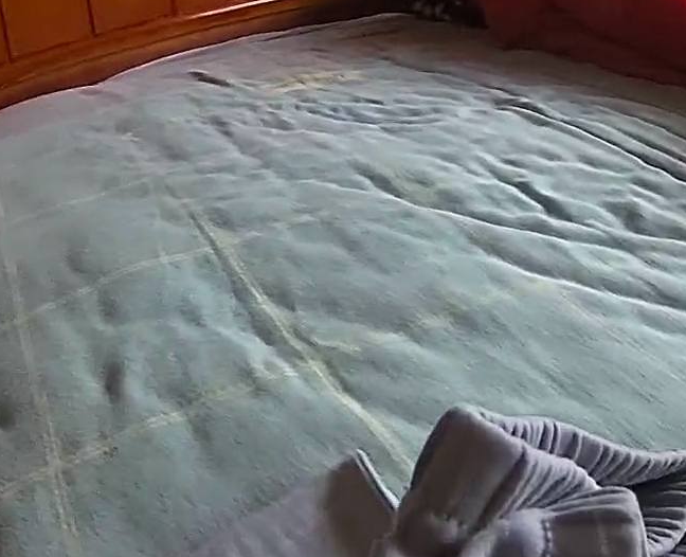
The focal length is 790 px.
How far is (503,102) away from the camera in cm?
79.7

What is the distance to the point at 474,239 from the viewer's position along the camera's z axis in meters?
0.52

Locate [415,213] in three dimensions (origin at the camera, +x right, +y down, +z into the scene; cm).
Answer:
(5.0, -4.6, 55.4)

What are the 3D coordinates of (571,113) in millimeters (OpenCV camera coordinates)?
(224, -169, 758)

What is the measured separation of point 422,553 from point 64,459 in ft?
1.01

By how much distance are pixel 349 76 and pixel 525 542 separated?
884mm

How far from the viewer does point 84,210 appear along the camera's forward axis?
0.61 m

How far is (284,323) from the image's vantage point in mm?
445

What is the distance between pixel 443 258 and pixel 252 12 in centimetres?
81.5

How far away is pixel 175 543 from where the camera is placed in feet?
1.00

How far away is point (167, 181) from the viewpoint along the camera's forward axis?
64.6 cm

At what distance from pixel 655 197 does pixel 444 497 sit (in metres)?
0.53

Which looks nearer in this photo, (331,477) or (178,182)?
(331,477)

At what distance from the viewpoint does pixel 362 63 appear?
0.98 meters

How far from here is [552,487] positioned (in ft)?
0.34

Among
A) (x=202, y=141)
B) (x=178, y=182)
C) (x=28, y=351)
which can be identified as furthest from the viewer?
(x=202, y=141)

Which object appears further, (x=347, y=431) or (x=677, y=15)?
(x=677, y=15)

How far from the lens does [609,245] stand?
1.671 feet

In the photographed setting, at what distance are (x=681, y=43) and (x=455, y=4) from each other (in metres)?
0.46

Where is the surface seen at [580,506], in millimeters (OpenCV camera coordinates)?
(32, 31, 100)

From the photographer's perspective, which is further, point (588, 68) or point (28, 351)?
point (588, 68)

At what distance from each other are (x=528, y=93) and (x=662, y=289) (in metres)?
0.43

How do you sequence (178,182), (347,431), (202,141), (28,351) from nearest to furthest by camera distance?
(347,431) < (28,351) < (178,182) < (202,141)
